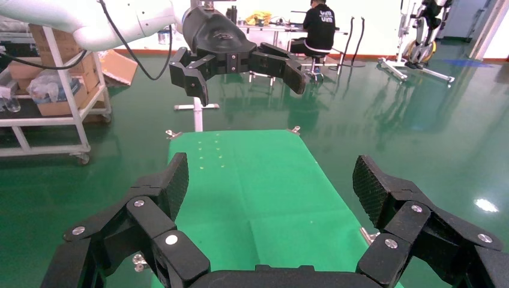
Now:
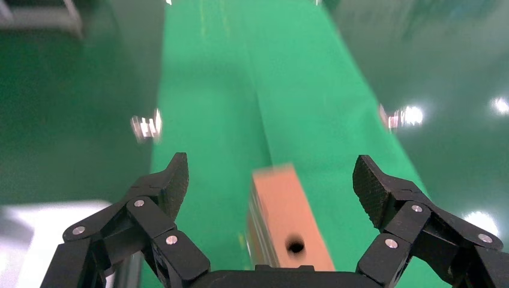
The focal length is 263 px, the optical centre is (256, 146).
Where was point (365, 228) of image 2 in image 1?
out of view
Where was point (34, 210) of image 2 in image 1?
out of view
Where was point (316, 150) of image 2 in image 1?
hidden
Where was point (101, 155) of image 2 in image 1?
hidden
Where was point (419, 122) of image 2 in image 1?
hidden
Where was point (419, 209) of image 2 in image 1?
on the gripper
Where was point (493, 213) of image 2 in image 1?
out of view
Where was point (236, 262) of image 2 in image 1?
out of view
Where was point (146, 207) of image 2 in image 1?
on the gripper
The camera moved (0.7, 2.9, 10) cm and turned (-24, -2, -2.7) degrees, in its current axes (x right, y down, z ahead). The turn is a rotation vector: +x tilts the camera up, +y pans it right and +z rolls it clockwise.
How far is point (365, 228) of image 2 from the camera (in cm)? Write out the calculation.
Match in image 1: out of view, so can't triangulate
Depth by eye ≈ 51.0 cm
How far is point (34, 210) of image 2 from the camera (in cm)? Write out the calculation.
Match in image 1: out of view, so can't triangulate
Depth by eye ≈ 54.5 cm
